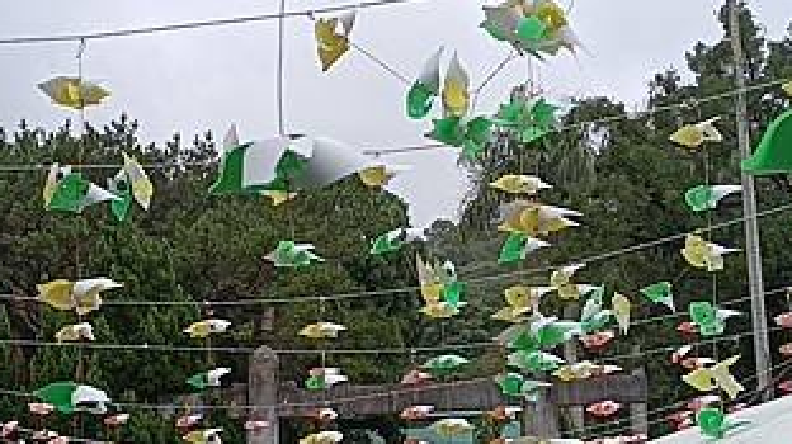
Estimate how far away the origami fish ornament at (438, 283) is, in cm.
615.6
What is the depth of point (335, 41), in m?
4.270
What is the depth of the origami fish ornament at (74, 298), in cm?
616.0
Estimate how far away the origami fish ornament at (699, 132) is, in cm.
588.3
